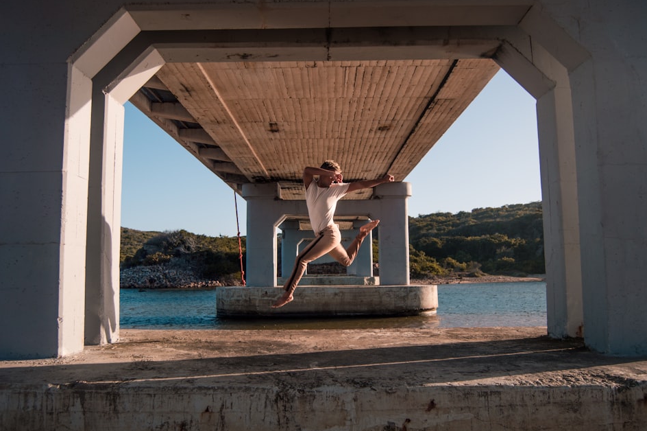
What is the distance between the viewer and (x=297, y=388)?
356 centimetres

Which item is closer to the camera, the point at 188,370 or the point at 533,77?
the point at 188,370

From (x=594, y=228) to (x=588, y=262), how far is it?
1.14 feet

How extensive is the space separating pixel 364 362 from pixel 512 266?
74.5 metres

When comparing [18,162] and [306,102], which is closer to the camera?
[18,162]

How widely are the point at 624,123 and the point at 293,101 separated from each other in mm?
8444

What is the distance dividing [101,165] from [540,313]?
2365 cm

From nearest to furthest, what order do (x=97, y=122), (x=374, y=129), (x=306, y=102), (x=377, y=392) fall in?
(x=377, y=392) < (x=97, y=122) < (x=306, y=102) < (x=374, y=129)

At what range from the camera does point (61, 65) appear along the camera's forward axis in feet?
15.7

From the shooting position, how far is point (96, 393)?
3570mm

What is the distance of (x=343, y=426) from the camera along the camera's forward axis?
11.5 feet

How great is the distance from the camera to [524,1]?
192 inches

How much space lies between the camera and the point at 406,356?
185 inches

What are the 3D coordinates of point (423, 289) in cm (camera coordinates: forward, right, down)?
(2160, 433, 317)

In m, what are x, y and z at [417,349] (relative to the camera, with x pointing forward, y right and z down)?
(5.08, 0.95, 1.36)

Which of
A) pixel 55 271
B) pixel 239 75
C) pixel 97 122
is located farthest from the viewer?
pixel 239 75

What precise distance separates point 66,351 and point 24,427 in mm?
1145

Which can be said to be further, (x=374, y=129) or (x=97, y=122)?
(x=374, y=129)

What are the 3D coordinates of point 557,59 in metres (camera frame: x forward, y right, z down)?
(5.16, 2.41, -1.61)

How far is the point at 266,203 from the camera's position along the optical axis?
2251cm

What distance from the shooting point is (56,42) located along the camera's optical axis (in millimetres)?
4797

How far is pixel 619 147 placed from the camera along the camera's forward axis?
4.70 m

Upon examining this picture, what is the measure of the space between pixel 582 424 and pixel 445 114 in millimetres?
10296
